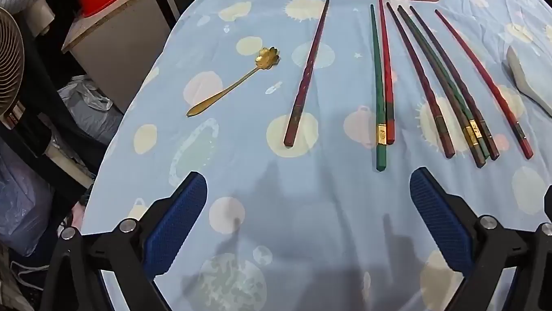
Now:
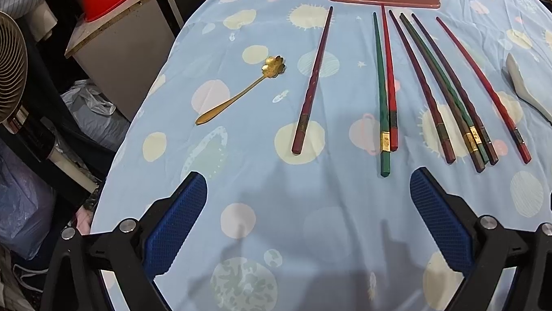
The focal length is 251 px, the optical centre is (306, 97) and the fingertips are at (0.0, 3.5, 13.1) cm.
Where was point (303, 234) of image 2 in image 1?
[295, 231]
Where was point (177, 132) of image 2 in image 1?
[168, 124]
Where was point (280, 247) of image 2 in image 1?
[271, 244]
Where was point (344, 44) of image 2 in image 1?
[340, 36]
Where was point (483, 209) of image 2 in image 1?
[484, 206]
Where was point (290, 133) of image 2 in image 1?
[282, 125]
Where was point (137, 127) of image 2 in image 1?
[129, 119]
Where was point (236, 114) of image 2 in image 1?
[228, 106]
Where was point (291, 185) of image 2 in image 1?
[283, 179]
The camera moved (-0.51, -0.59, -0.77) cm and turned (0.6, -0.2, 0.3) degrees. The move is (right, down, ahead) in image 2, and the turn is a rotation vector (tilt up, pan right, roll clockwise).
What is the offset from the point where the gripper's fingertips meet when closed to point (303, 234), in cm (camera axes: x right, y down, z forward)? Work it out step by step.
In image 1: (295, 231)
Lens distortion: too large to triangulate
Estimated depth ≈ 16.6 cm
Right of the camera ≈ -0.2 cm
Down from the camera ≈ 10.1 cm
From the fingertips = (right, down, depth) − fingertips = (-0.2, 10.1, 16.6) − (0.0, 3.5, 13.1) = (-0.2, 6.6, 3.5) cm
Would the fingertips close on that exact spot? no
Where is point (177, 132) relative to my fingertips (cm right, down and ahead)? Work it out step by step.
In image 1: (168, 124)
Lens distortion: too large to triangulate
Estimated depth ≈ 23.6 cm
Right of the camera ≈ -13.5 cm
Down from the camera ≈ 3.7 cm
From the fingertips = (right, down, depth) − fingertips = (-13.5, 3.7, 23.6) − (0.0, 3.5, 13.1) = (-13.5, 0.2, 10.5) cm
Would the fingertips close on that exact spot? no
